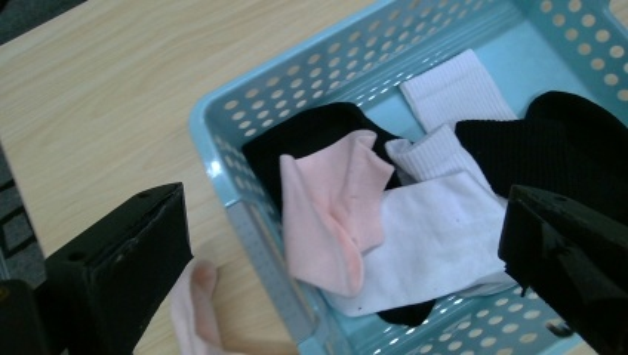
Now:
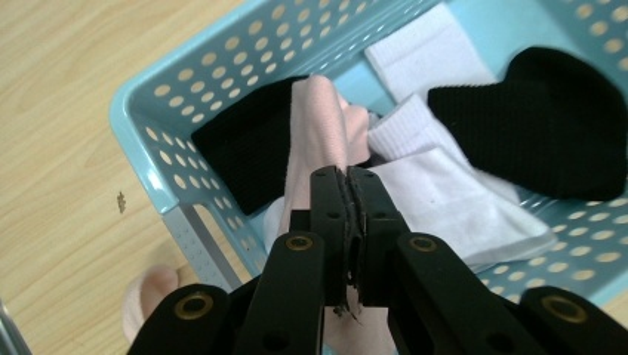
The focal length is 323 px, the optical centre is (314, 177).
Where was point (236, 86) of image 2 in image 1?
[287, 107]
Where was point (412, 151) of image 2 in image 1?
[441, 174]
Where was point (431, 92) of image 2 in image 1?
[459, 124]
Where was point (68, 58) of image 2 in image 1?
[140, 75]
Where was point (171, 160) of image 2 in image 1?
[232, 164]
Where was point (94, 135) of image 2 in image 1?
[154, 141]
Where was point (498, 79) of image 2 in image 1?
[519, 116]
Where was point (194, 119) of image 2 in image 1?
[247, 133]
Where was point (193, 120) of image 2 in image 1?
[246, 134]
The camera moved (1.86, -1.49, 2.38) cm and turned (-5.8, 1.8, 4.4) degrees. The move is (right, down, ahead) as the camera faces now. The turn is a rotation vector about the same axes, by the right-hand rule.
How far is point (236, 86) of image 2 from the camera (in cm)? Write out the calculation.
Match in image 1: (287, 107)
Lens distortion: small
Corrected for the turn = (287, 107) rotated by (5.8, -1.8, -4.4) degrees = (269, 74)
Shift in x = 269 − 236 = 33 px
Pixels from centre = 269 − 314 = -45 px
Depth = (focal length × move right − pixels from centre × move ahead) / shift = (323 × 1.86 − (-45) × 2.38) / 33 = (600.78 − (-107.1)) / 33 = 707.88 / 33 = 21.5 cm
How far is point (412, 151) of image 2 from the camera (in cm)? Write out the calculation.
Match in image 1: (441, 174)
Lens distortion: small
Corrected for the turn = (441, 174) rotated by (5.8, -1.8, -4.4) degrees = (428, 132)
Shift in y = 132 − 151 = -19 px
Pixels from centre = 132 − 177 = -45 px
Depth = (focal length × move down − pixels from centre × move ahead) / shift = (323 × (-1.49) − (-45) × 2.38) / (-19) = (-481.27 − (-107.1)) / (-19) = -374.17 / (-19) = 19.7 cm
